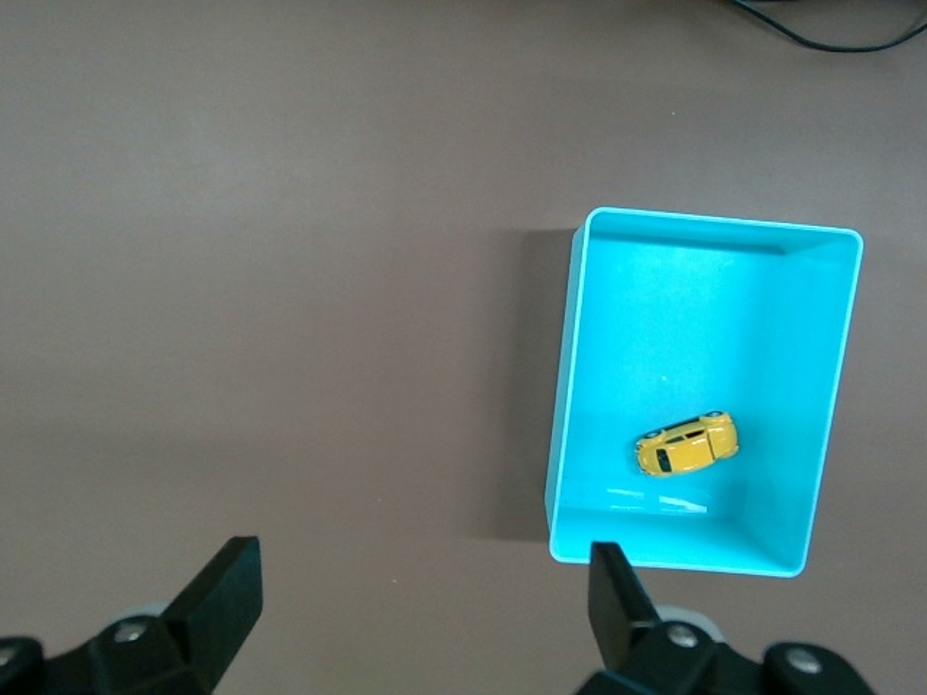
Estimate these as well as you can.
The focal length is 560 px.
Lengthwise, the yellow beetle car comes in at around 10.5cm.
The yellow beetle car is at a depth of 56.8cm.
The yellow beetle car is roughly 4.8cm across.
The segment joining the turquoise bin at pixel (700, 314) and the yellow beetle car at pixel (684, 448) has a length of 13.9cm.
